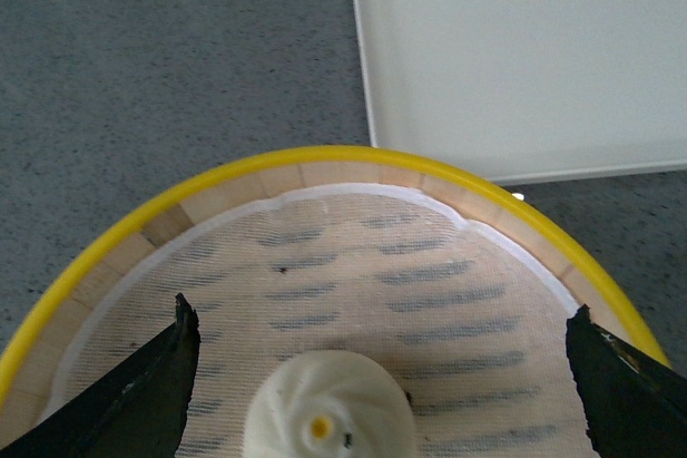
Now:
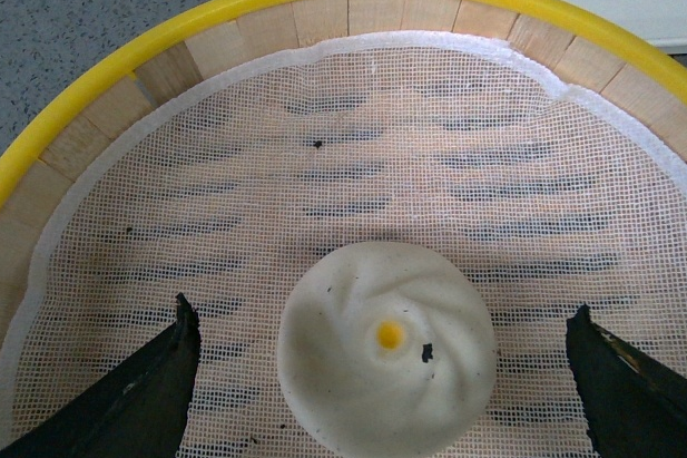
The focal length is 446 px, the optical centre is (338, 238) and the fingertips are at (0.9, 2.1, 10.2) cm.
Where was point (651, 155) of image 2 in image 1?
[535, 272]
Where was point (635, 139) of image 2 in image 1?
[522, 260]
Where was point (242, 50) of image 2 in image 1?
[223, 203]
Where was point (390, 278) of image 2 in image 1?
[324, 381]
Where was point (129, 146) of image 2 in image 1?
[136, 278]
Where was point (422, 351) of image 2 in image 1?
[344, 439]
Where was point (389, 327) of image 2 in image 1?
[320, 421]
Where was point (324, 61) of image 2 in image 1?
[287, 206]
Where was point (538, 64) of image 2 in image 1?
[445, 205]
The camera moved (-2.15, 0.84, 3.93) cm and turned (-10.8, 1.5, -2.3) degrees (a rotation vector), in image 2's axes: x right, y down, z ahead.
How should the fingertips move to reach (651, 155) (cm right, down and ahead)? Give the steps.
Match in image 1: (535, 272)
Lens distortion: small
With the camera's turn undone = (535, 272) rotated by (10.8, -1.5, 2.3) degrees = (522, 195)
Shift in x = 522 − 651 = -129 px
Pixels from centre = 522 − 338 = 184 px
Depth = (focal length × move right − pixels from centre × move ahead) ÷ shift = (446 × (-2.15) − 184 × 3.93) ÷ (-129) = (-958.9 − 723.12) ÷ (-129) = -1682.02 ÷ (-129) = 13.0 cm
Right of the camera ≈ 9.3 cm
Down from the camera ≈ -2.4 cm
Offset = (right, down, depth) − fingertips = (9.3, -2.4, 13.0) − (0.9, 2.1, 10.2) = (8.4, -4.5, 2.8) cm
Between the fingers? no
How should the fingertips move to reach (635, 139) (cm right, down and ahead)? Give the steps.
Match in image 1: (522, 260)
Lens distortion: small
With the camera's turn undone = (522, 260) rotated by (10.8, -1.5, 2.3) degrees = (510, 183)
Shift in x = 510 − 635 = -125 px
Pixels from centre = 510 − 338 = 172 px
Depth = (focal length × move right − pixels from centre × move ahead) ÷ shift = (446 × (-2.15) − 172 × 3.93) ÷ (-125) = (-958.9 − 675.96) ÷ (-125) = -1634.86 ÷ (-125) = 13.1 cm
Right of the camera = (x − centre x) × depth ÷ focal length = (635 − 338) × 13.1 ÷ 446 = 8.7 cm
Down from the camera = (y − centre y) × depth ÷ focal length = (139 − 238) × 13.1 ÷ 446 = -2.9 cm
Offset = (right, down, depth) − fingertips = (8.7, -2.9, 13.1) − (0.9, 2.1, 10.2) = (7.8, -5.0, 2.9) cm
Between the fingers? no
